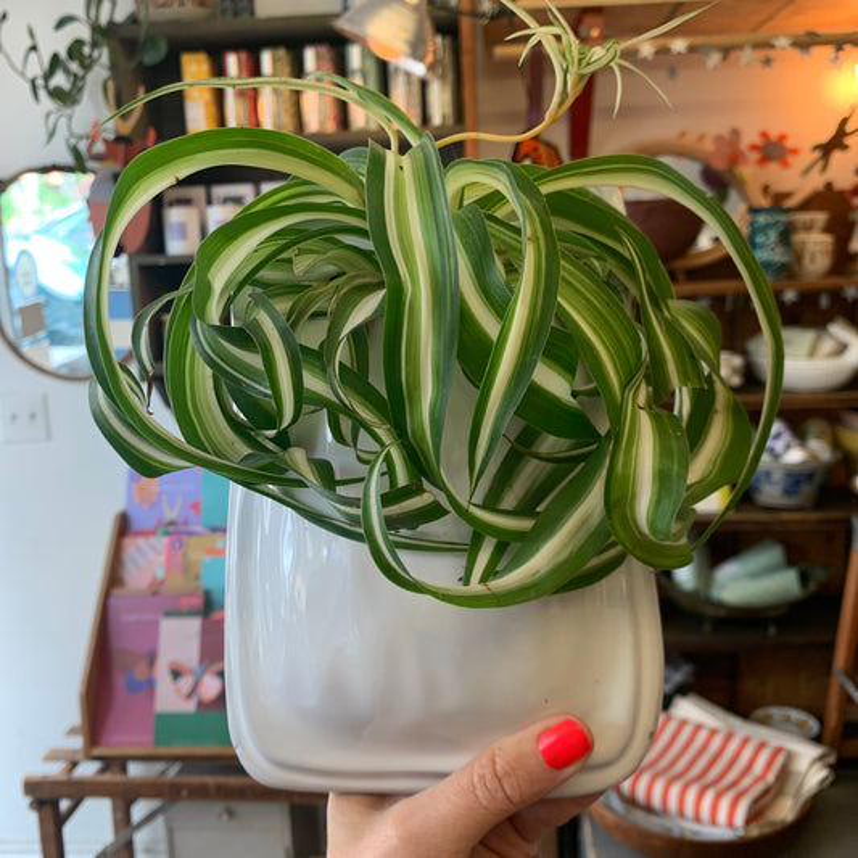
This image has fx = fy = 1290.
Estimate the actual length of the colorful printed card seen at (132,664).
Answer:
0.18 meters
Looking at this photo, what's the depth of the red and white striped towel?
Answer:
1.39 meters
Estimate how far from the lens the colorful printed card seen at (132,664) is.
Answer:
1.51 meters
